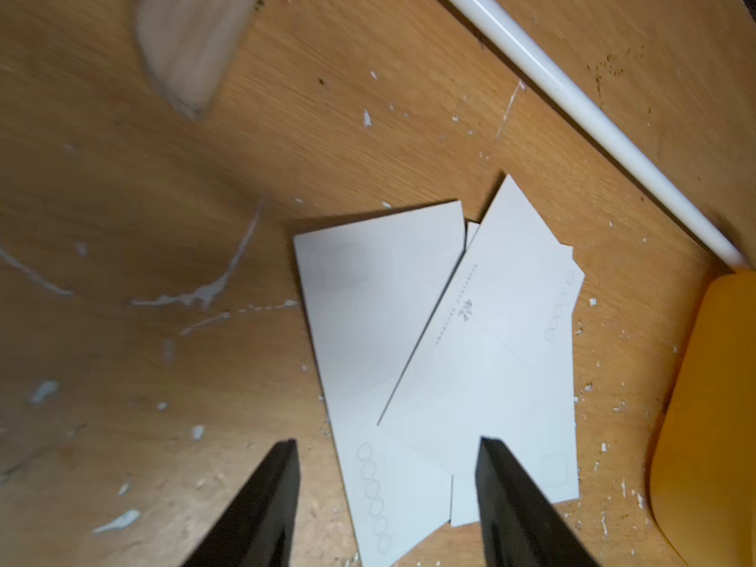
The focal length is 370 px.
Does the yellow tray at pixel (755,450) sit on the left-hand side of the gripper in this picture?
no

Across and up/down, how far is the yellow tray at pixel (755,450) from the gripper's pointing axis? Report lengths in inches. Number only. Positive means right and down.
[9.0, 4.5]

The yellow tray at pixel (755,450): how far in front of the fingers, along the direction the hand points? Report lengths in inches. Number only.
3.4

